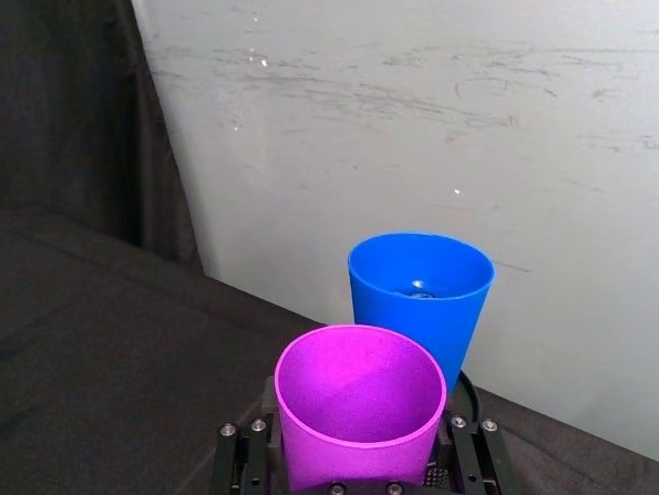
Please report the distance between the lens and the surface at (322, 307). In cm, please. Number only.

86.2

Please report the distance between the lens and the surface at (636, 82). In cm, please. Number only.

42.0

Please report the distance between the lens and the surface at (301, 291). In cm, please. Number only.

87.7

Please report the distance between the lens and the surface at (24, 85). In cm, please. Number only.

64.2

Please report the distance between the lens and the surface at (261, 7). In cm, please. Number only.

62.6

